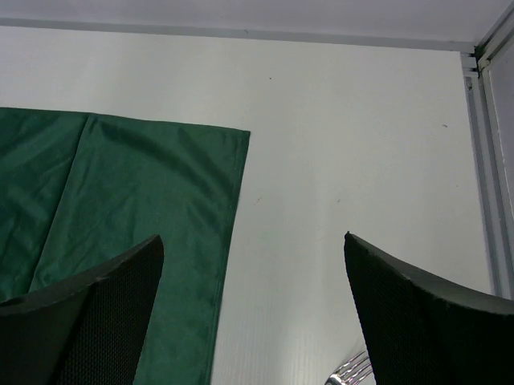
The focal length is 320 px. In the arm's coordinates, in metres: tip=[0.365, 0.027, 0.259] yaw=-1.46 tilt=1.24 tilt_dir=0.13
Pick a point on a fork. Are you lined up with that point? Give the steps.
Fork: at (353, 371)
Spot straight below the gripper: (262, 284)
Offset right in the image ≈ 0.100 m
Offset up in the image ≈ -0.094 m
Image right, in the arm's axes = (cos(yaw), sin(yaw)) = (cos(-1.46), sin(-1.46)) = (0.111, -0.994)
Image up, in the arm's axes = (-sin(yaw), cos(yaw)) = (0.994, 0.111)
Move = offset right × image right + offset up × image up = 0.100 × (0.111, -0.994) + (-0.094) × (0.994, 0.111) = (-0.082, -0.110) m
Target = tip + move = (0.365, 0.027) + (-0.082, -0.110) = (0.283, -0.083) m
Distance to move = √((-0.082)² + (-0.110)²) = 0.137 m
Lined up (within 0.02 m)? 0.137 ≥ 0.02, so no
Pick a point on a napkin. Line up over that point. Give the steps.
Napkin: at (121, 184)
Spot straight below the gripper: (262, 284)
Offset right in the image ≈ -0.192 m
Offset up in the image ≈ 0.132 m
Image right, in the arm's axes = (cos(yaw), sin(yaw)) = (cos(-1.46), sin(-1.46)) = (0.111, -0.994)
Image up, in the arm's axes = (-sin(yaw), cos(yaw)) = (0.994, 0.111)
Move = offset right × image right + offset up × image up = -0.192 × (0.111, -0.994) + 0.132 × (0.994, 0.111) = (0.110, 0.205) m
Target = tip + move = (0.365, 0.027) + (0.110, 0.205) = (0.475, 0.232) m
Distance to move = √(0.110² + 0.205²) = 0.233 m
Lined up before the move (within 0.02 m)? 0.233 ≥ 0.02, so no
